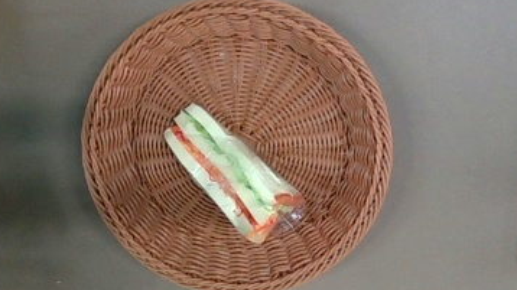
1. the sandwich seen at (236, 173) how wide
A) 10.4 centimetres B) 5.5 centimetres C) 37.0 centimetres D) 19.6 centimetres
B)
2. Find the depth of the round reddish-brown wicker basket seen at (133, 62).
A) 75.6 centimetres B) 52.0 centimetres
B)
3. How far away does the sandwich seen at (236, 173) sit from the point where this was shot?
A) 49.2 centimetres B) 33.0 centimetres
A)
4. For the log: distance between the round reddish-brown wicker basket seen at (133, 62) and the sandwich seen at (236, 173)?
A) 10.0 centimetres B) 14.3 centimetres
B)
